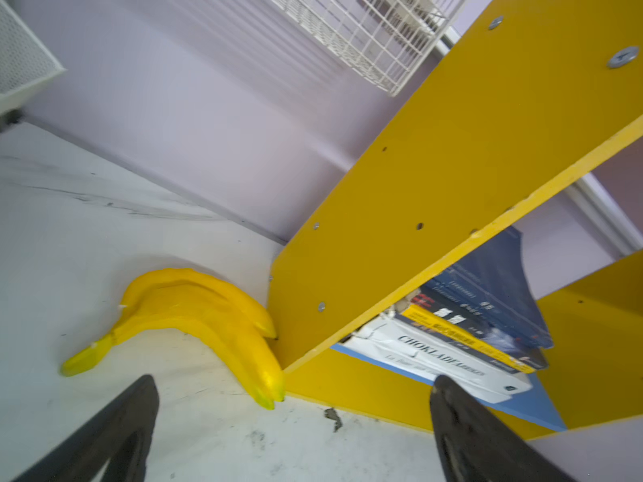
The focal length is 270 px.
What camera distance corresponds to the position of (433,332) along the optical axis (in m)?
0.262

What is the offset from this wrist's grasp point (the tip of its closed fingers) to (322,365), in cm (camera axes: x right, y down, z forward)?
(0.7, 12.7, 31.8)

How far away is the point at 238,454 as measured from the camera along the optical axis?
0.946ft

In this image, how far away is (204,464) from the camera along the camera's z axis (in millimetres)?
264

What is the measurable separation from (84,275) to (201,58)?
0.991 feet

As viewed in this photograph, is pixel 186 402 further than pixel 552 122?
Yes

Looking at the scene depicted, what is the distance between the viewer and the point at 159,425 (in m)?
0.258

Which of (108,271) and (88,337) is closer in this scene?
(88,337)

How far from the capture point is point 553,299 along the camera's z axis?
57.3cm

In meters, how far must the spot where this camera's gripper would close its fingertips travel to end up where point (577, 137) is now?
0.189

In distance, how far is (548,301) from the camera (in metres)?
0.580

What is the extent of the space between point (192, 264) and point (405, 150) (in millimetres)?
316

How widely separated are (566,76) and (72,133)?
0.588m

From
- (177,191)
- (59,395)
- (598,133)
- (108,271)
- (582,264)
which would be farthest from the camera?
(582,264)

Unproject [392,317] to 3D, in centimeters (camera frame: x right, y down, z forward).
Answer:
(6.1, 6.2, 24.5)

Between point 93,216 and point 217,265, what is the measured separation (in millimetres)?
173

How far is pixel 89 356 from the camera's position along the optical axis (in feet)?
0.747

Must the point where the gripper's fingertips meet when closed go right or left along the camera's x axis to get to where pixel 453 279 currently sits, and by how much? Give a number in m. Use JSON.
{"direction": "right", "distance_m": 0.109}

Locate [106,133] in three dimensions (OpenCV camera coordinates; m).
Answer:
(-0.348, -0.163, 0.406)

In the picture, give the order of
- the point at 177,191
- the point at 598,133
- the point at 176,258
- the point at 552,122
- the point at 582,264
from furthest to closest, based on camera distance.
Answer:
the point at 582,264
the point at 177,191
the point at 176,258
the point at 552,122
the point at 598,133

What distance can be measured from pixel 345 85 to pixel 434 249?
0.281 m

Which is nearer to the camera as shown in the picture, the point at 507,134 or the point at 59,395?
the point at 507,134

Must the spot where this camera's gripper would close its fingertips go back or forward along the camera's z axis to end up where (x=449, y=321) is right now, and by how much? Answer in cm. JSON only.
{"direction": "forward", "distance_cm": 15.2}

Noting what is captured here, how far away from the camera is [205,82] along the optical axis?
378mm

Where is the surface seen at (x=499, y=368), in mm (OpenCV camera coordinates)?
(193, 131, 318)

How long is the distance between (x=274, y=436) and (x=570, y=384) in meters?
0.518

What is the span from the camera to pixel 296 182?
49.5 cm
